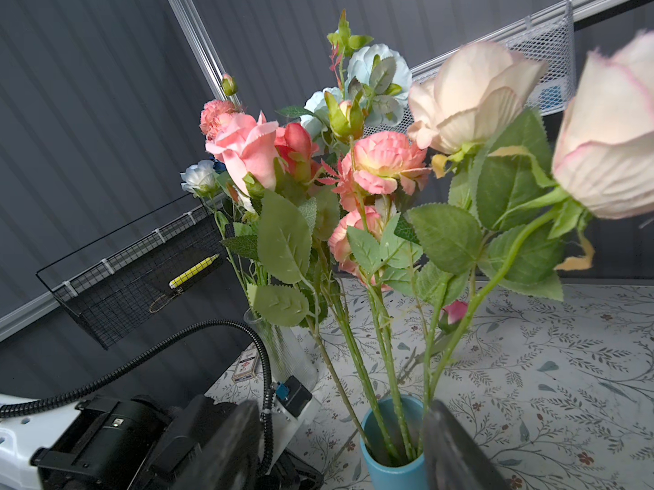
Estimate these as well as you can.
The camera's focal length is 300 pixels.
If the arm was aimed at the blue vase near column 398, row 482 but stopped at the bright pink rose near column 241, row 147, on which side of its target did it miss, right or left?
Left
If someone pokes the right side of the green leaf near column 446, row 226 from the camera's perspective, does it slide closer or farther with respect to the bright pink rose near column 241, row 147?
Closer
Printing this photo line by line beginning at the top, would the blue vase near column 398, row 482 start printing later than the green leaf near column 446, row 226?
Yes
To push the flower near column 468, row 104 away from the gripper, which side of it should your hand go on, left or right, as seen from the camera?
Left
